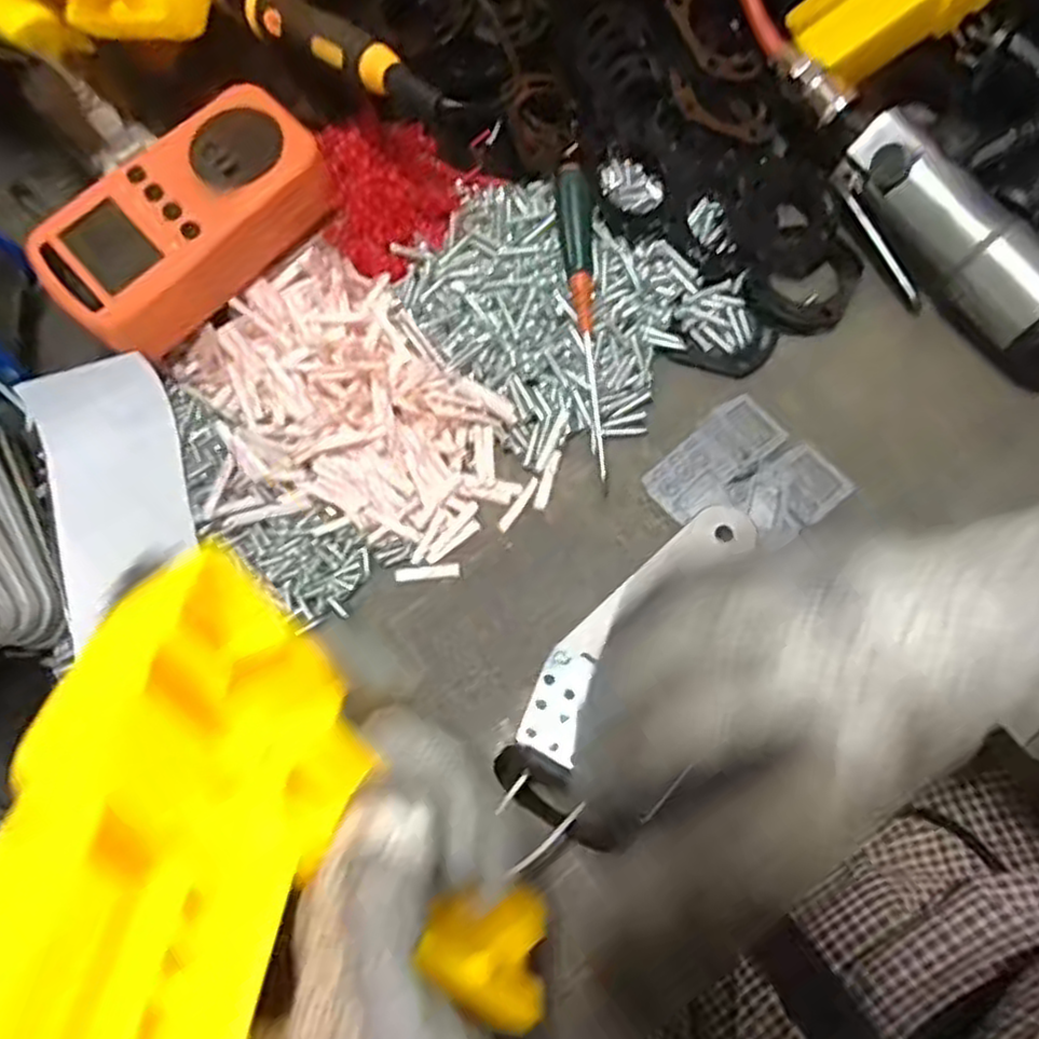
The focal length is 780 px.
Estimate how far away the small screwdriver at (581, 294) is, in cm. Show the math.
Edges: (568, 161), (606, 484)
Real size across the view ~ 15.3 cm
Apparent size = sqrt((606 - 568)**2 + (484 - 161)**2) = 325 px
Depth = focal length * real size / apparent size = 780 * 15.3 / 325 = 36.7 cm
